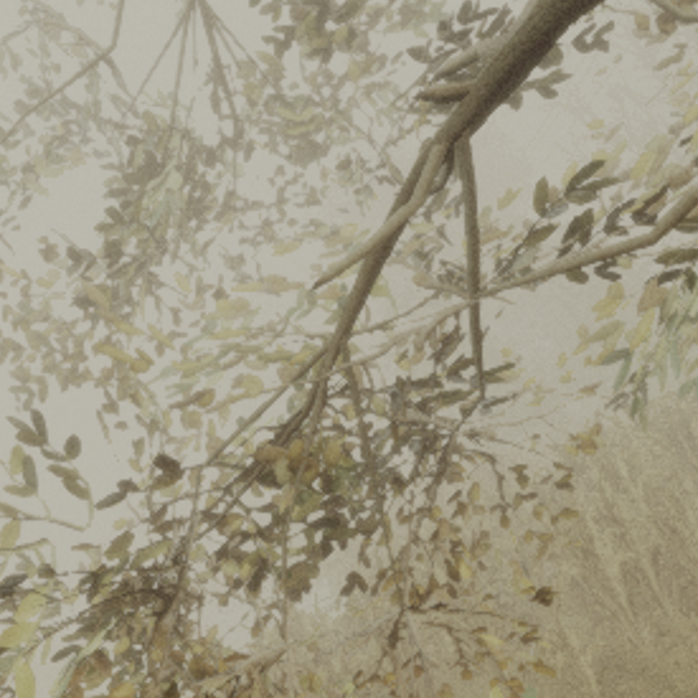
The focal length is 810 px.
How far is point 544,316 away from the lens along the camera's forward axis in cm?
2923

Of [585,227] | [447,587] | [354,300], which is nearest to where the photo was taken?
[354,300]

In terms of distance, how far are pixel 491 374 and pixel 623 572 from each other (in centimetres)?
359

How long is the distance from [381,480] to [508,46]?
346cm

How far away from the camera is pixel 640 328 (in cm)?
426

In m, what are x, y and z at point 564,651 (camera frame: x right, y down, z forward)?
(1.67, 2.43, 6.66)

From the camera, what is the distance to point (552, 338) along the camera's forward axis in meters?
28.9

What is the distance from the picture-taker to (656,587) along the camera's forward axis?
26.3 ft

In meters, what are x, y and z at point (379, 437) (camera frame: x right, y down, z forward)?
(0.16, 0.59, 5.31)

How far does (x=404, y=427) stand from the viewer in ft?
16.7

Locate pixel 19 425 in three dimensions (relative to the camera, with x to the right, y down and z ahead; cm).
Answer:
(-176, 41, 409)

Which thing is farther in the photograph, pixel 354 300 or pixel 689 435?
pixel 689 435

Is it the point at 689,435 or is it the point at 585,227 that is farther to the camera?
the point at 689,435

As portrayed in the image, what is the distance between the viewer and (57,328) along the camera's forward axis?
656 centimetres

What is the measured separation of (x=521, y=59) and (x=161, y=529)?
9.13ft

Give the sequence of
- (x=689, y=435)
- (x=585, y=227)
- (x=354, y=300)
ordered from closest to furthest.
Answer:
(x=354, y=300)
(x=585, y=227)
(x=689, y=435)

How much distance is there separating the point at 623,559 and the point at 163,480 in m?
4.73

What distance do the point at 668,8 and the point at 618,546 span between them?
5.24 metres

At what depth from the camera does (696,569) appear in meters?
7.81

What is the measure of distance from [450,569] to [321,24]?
11.4ft

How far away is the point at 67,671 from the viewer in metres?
3.62

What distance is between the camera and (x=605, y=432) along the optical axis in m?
13.6
